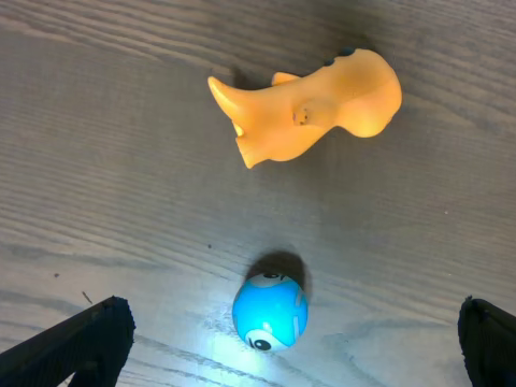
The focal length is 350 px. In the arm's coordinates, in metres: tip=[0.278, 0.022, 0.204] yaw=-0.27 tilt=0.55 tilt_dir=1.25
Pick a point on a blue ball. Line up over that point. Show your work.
Blue ball: at (271, 304)
Going straight down, the gripper lands at: (282, 253)
Gap right in the picture ≈ -0.009 m
Gap up in the picture ≈ -0.032 m
Picture right, in the arm's axes = (cos(yaw), sin(yaw)) = (cos(-0.27), sin(-0.27)) = (0.964, -0.267)
Picture up, in the arm's axes = (-sin(yaw), cos(yaw)) = (0.267, 0.964)
Move = gap right · picture right + gap up · picture up = -0.009 · (0.964, -0.267) + (-0.032) · (0.267, 0.964) = (-0.017, -0.028) m
New position = tip + move = (0.278, 0.022) + (-0.017, -0.028) = (0.261, -0.006) m
Length of the move = √((-0.017)² + (-0.028)²) = 0.033 m
Lined up before the move (within 0.02 m)? 0.033 ≥ 0.02, so no
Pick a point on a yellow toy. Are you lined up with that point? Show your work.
Yellow toy: at (347, 97)
Going straight down, the gripper lands at: (282, 253)
Gap right in the picture ≈ 0.047 m
Gap up in the picture ≈ 0.120 m
Picture right, in the arm's axes = (cos(yaw), sin(yaw)) = (cos(-0.27), sin(-0.27)) = (0.964, -0.267)
Picture up, in the arm's axes = (-sin(yaw), cos(yaw)) = (0.267, 0.964)
Move = gap right · picture right + gap up · picture up = 0.047 · (0.964, -0.267) + 0.120 · (0.267, 0.964) = (0.077, 0.103) m
New position = tip + move = (0.278, 0.022) + (0.077, 0.103) = (0.355, 0.125) m
Length of the move = √(0.077² + 0.103²) = 0.129 m
Lined up (within 0.02 m)? 0.129 ≥ 0.02, so no
